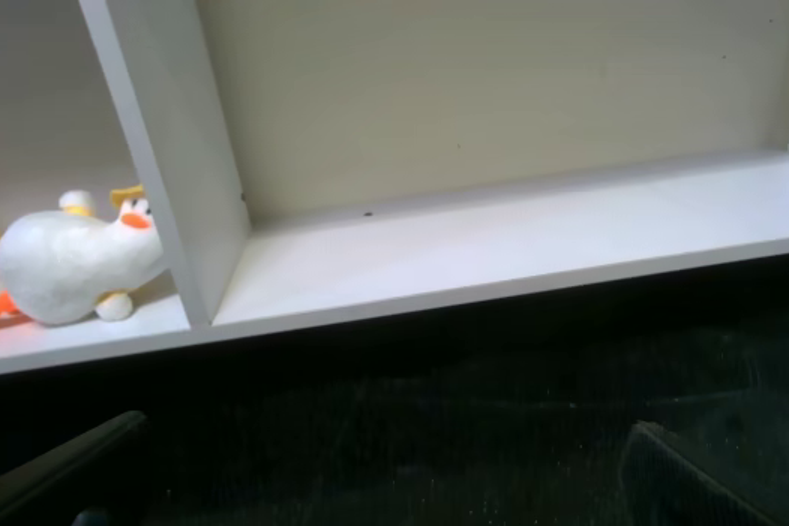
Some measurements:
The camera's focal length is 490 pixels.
**Question:** Seen from the camera, would moving rightward make the gripper's sideways miss of the white duck plush worse?
**Answer:** Yes.

**Question:** To extend this photo's scene beyond the white duck plush, continuing away from the gripper, should I add canvas on the left or right edge?
**Answer:** Left.

